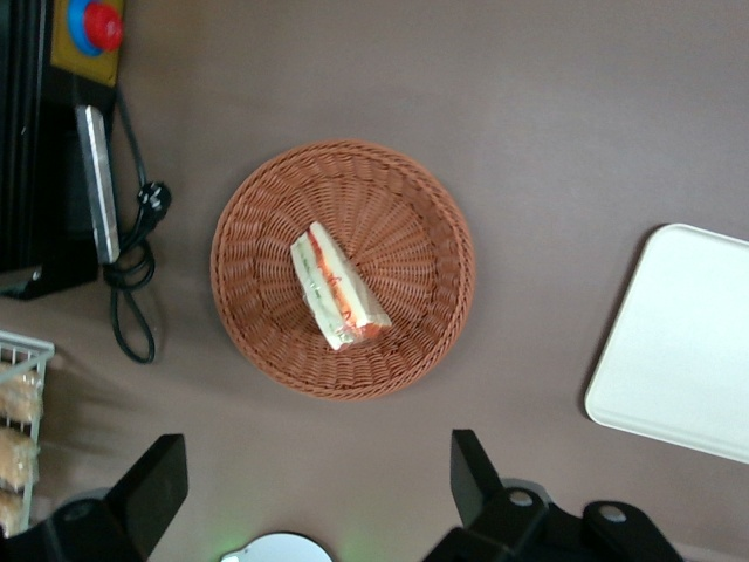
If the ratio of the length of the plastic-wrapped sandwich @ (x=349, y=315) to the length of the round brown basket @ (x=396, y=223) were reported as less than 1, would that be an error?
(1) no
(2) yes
1

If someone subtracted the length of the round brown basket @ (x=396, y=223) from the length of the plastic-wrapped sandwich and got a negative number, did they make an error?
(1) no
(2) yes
1

